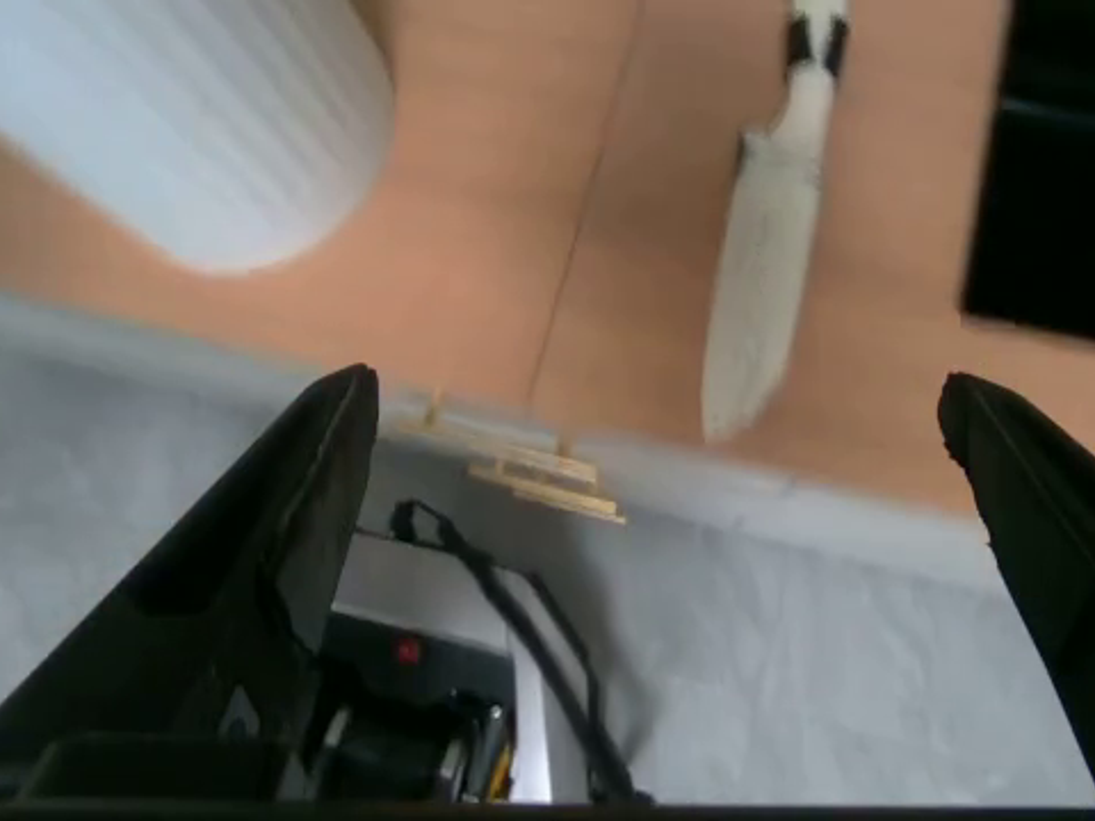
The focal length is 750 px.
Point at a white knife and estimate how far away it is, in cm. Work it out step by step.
Position in the image: (779, 174)
Opposite edges: (731, 212), (816, 227)
Size in pixels = sqrt((816 - 731)^2 + (227 - 212)^2) = 86 px
Actual size ≈ 4.2 cm
Distance from the camera = focal length * actual size / size in pixels = 750 * 4.2 / 86 = 36.6 cm
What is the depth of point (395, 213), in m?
0.376
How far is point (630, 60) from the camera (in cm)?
38.7
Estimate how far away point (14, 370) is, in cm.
119.9
